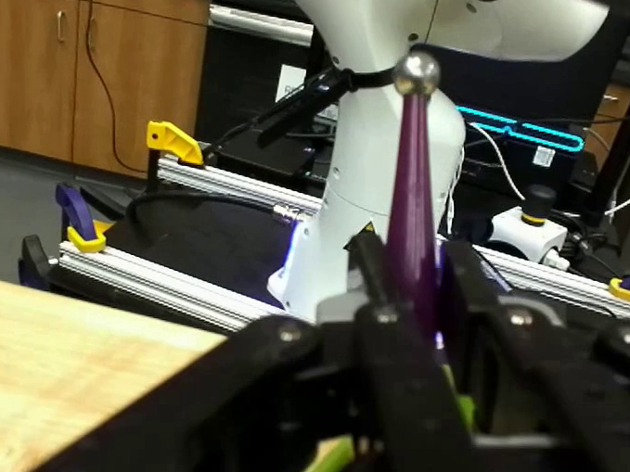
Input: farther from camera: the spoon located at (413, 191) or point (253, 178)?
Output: Point (253, 178).
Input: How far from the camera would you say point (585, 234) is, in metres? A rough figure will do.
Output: 0.96 metres.
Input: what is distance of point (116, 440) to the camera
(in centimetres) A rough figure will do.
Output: 9 centimetres.
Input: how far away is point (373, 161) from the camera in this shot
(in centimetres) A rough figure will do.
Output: 57 centimetres.
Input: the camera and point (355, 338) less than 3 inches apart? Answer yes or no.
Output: No.
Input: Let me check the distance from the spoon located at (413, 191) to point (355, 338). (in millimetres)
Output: 47 millimetres.
